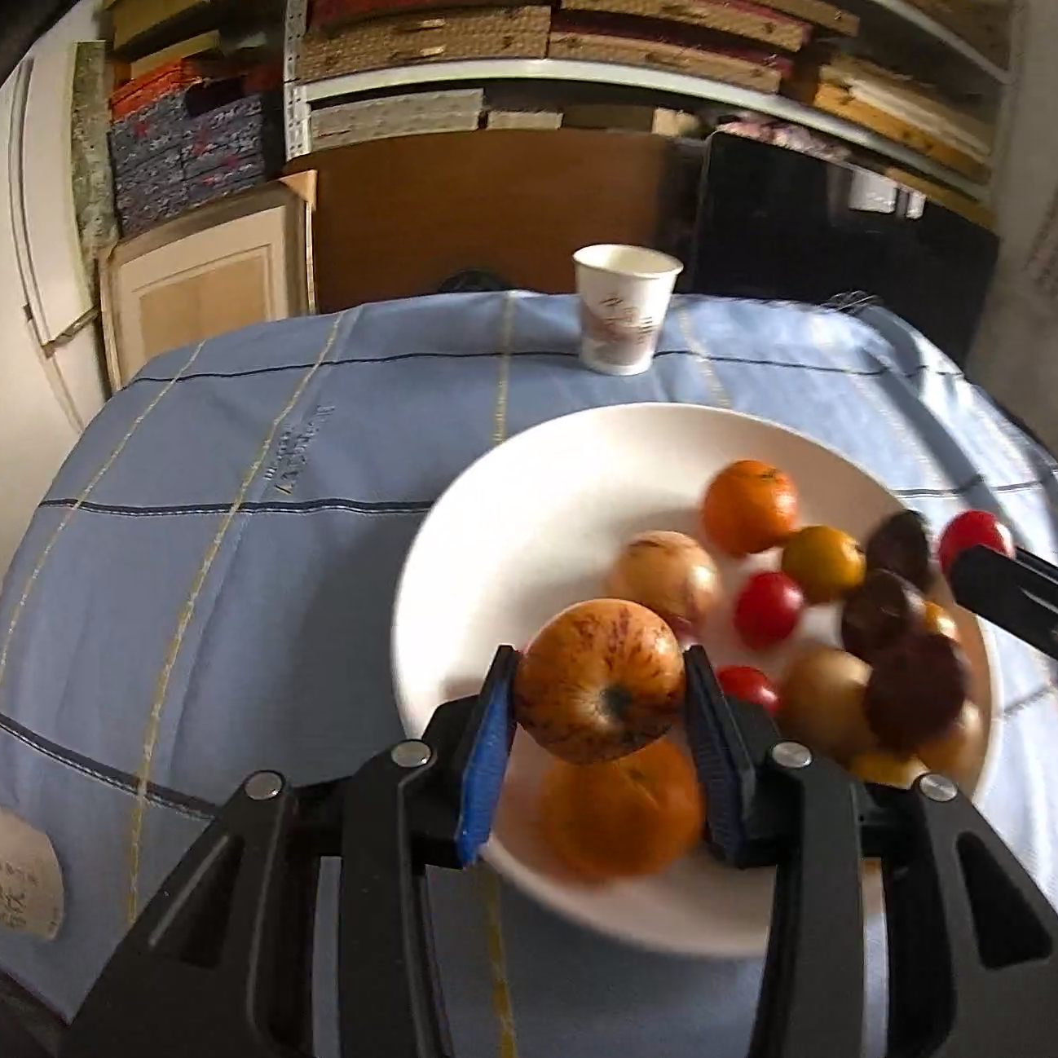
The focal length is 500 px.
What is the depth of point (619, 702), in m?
0.102
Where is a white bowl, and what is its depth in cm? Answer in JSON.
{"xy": [526, 522], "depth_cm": 22.3}
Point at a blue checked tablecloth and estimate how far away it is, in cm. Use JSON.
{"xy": [224, 522], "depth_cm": 22.3}
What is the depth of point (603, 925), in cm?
10.3
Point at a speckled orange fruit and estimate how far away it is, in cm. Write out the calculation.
Position in the image: (599, 681)
Opposite edges: (514, 681), (684, 681)
Apparent size = 684 - 514 = 170 px
True size ~ 3.7 cm
Depth = focal length * true size / apparent size = 500 * 3.7 / 170 = 10.9 cm
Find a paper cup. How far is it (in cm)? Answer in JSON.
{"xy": [625, 310], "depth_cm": 31.1}
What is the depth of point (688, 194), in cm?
93.4
